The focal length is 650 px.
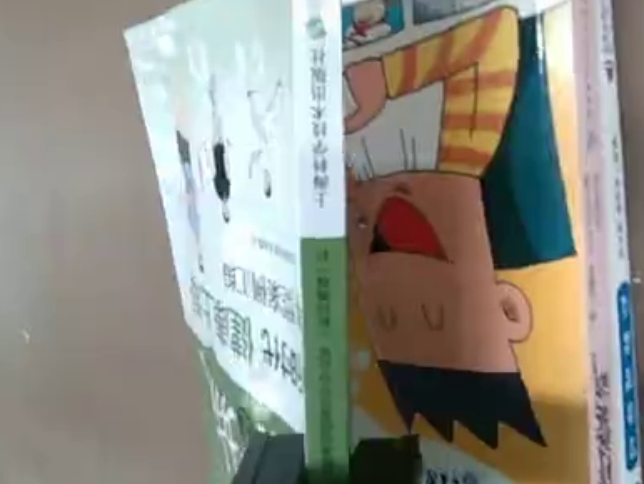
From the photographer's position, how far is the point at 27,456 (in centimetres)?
71.8

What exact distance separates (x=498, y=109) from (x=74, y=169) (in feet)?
1.16

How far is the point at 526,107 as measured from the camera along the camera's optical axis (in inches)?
6.52

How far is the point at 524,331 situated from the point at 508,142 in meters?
0.05

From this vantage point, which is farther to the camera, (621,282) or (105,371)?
(105,371)

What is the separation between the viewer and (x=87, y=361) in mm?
520

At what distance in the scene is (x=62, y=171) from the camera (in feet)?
1.54

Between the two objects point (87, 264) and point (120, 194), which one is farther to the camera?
point (87, 264)

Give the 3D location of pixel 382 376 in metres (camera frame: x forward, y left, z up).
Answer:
(0.229, -0.022, -0.048)

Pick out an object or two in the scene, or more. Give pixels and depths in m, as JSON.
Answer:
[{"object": "orange book", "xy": [477, 252], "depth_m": 0.187}]

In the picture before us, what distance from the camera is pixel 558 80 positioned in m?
0.16

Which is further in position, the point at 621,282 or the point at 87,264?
the point at 87,264

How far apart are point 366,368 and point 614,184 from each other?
108mm

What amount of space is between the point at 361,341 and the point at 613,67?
0.12 metres

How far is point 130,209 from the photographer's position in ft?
1.32

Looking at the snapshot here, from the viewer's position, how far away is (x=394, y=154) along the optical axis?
20.3 centimetres

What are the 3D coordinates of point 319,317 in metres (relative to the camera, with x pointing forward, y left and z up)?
(0.120, 0.000, -0.014)

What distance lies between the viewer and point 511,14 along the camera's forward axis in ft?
0.54
